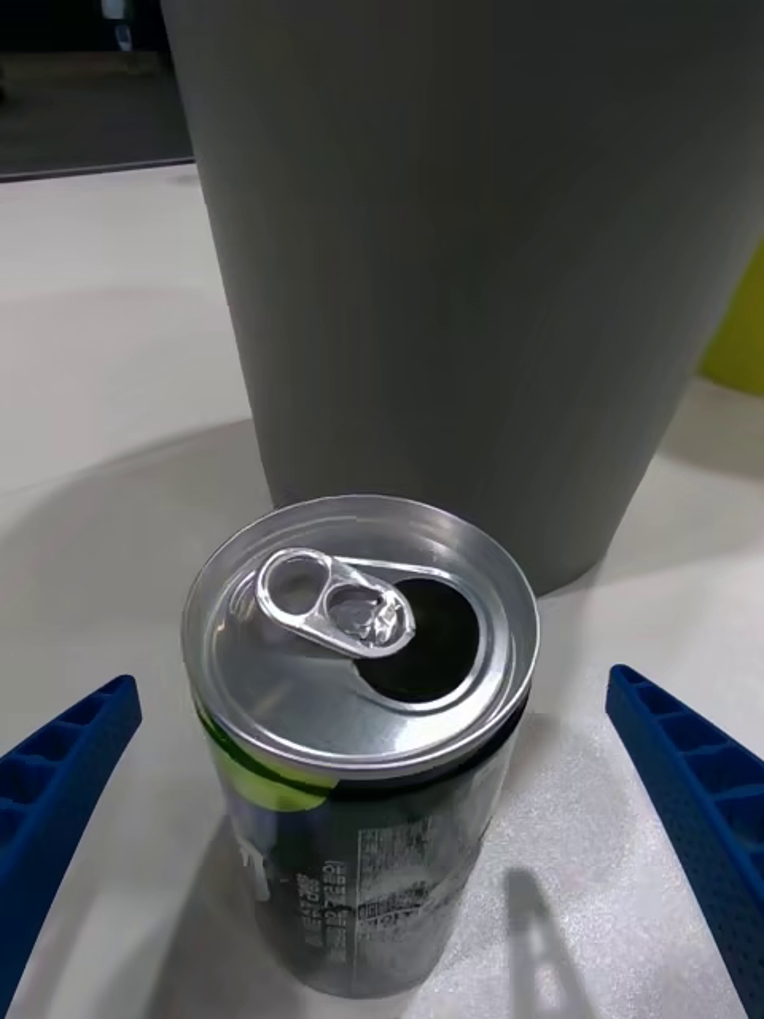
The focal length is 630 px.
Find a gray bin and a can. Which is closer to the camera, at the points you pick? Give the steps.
Gray bin: pixel (508, 271), depth: about 13.9 cm
Can: pixel (362, 709), depth: about 8.3 cm
Depths: 8.3 < 13.9
Closer: can
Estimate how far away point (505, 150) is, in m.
0.121
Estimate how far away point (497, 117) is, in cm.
11.7
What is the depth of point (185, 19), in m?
0.138
